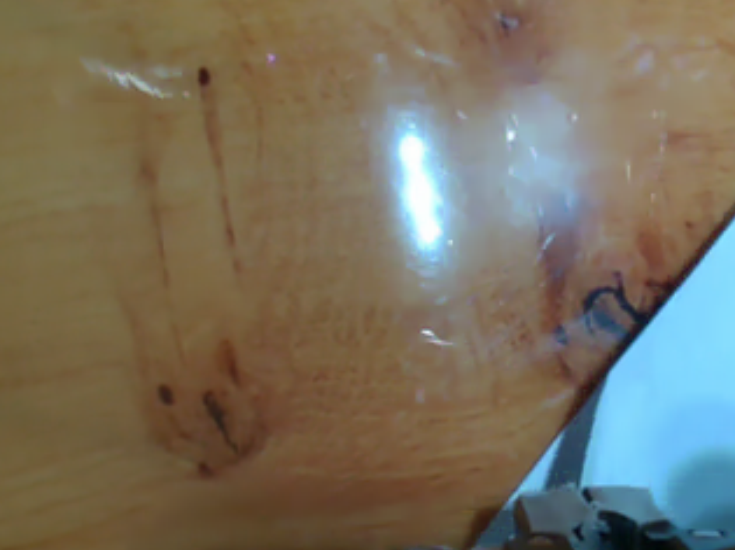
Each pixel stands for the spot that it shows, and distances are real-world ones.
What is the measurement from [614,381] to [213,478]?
96 mm

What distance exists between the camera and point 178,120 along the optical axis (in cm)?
25.3

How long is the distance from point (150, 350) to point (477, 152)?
0.090 meters

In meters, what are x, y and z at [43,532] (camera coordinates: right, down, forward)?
(-0.074, 0.059, 0.245)

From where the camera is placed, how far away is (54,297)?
24.9cm

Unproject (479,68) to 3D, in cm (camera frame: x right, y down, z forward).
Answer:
(2.7, -5.0, 25.4)

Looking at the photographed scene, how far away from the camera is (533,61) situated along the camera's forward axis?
0.255 metres

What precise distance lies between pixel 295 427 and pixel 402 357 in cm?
3.0

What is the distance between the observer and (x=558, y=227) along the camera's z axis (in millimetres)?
251

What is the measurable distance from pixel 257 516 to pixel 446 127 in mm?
102

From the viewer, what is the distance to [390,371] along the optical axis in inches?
9.79

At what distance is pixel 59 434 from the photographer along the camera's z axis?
0.247 meters

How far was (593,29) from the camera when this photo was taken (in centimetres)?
25.5

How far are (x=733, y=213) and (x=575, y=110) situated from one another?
45 millimetres

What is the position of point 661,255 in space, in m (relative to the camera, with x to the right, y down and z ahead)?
(0.070, -0.005, 0.251)

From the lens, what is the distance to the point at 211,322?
24.9 centimetres

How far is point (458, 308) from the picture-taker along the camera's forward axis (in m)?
0.250

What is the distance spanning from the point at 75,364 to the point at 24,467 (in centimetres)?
2.6
